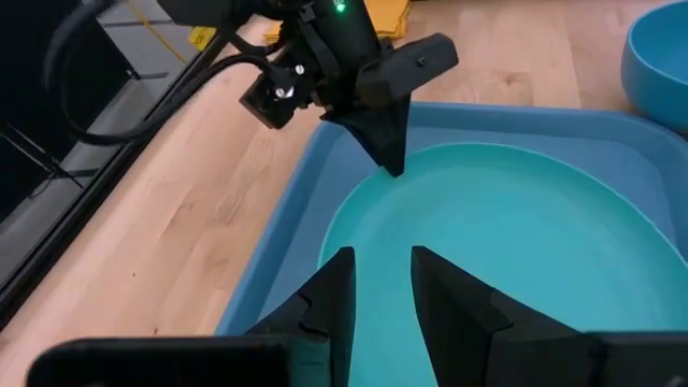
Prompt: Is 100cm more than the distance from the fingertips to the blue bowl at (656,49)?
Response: Yes

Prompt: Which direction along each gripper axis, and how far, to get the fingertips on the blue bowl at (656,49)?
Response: 30.0cm right, 7.6cm up, 28.2cm forward

